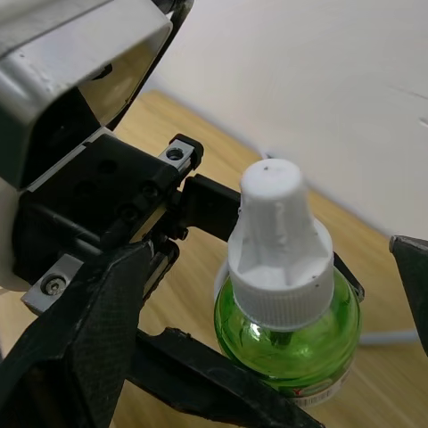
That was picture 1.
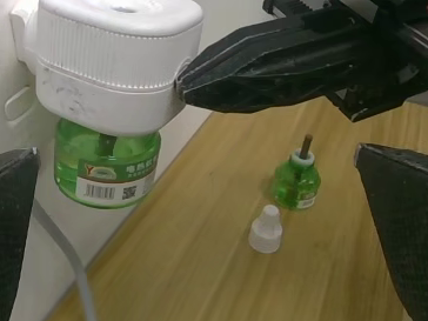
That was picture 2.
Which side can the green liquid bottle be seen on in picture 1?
right
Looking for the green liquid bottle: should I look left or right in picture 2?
left
